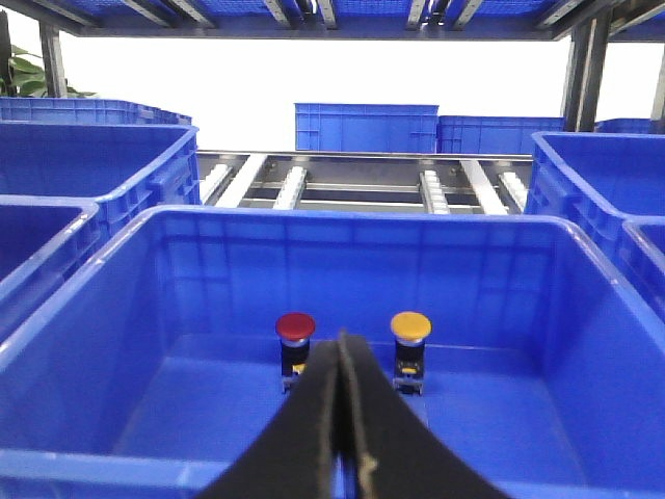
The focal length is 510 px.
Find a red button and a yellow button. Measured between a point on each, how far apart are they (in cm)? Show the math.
Red button: pixel (294, 326), depth ~ 48.8 cm
Yellow button: pixel (409, 326), depth ~ 48.4 cm
Offset in the image plane ~ 10.9 cm
Depth offset = 48.8 - 48.4 = 0.4 cm
Total distance = sqrt(offset in the image plane**2 + depth offset**2) = sqrt(10.9**2 + 0.4**2) = 10.9 cm
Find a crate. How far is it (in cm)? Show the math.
Position in the image: (326, 127)
Opposite edges: (296, 127), (435, 129)
Size in pixels = sqrt((435 - 296)**2 + (129 - 127)**2) = 139 px
Real size ~ 41.1 cm
Distance from the camera = focal length * real size / size in pixels = 510 * 41.1 / 139 = 150.8 cm
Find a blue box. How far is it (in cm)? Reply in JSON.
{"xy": [73, 160], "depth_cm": 86.0}
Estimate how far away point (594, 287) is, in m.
0.424
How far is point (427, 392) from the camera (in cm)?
51.4
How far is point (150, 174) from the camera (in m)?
0.636
